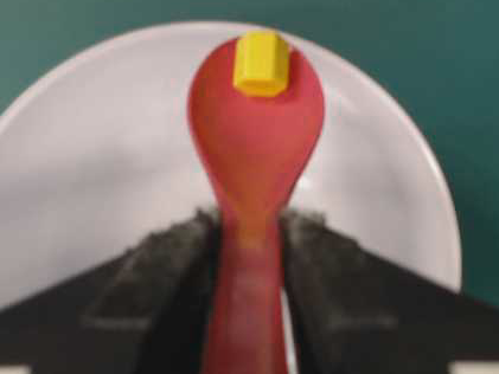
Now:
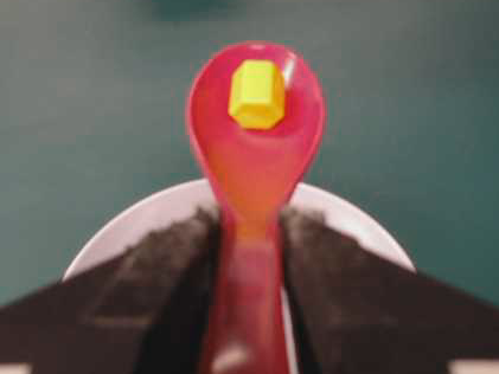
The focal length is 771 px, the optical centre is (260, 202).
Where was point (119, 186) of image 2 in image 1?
[58, 13]
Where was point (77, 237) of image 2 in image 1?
[7, 85]
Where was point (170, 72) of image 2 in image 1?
out of view
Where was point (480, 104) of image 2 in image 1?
out of view
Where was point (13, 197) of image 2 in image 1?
out of view
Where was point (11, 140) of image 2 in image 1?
out of view
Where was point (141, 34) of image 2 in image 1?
out of view
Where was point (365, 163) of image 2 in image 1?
out of view
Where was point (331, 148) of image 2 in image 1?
out of view
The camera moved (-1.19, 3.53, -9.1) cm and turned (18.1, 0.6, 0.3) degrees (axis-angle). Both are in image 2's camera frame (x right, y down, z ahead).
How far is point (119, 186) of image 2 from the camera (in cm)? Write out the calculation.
Match in image 1: (58, 13)
Lens distortion: small
Corrected for the turn = (58, 13) rotated by (-18.1, -0.6, -0.3) degrees = (54, 261)
Disparity in y = 261 − 186 = 75 px
Pixels from centre = 261 − 202 = 59 px
Depth = (focal length × move down − pixels from centre × move ahead) ÷ disparity = (771 × 3.53 − 59 × (-9.1)) ÷ 75 = (2721.63 − (-536.9)) ÷ 75 = 3258.53 ÷ 75 = 43.4 cm
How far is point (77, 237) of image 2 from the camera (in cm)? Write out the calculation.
Match in image 1: (7, 85)
Lens distortion: small
Corrected for the turn = (7, 85) rotated by (-18.1, -0.6, -0.3) degrees = (-3, 332)
Disparity in y = 332 − 237 = 95 px
Pixels from centre = 332 − 202 = 130 px
Depth = (focal length × move down − pixels from centre × move ahead) ÷ disparity = (771 × 3.53 − 130 × (-9.1)) ÷ 95 = (2721.63 − (-1183)) ÷ 95 = 3904.63 ÷ 95 = 41.1 cm
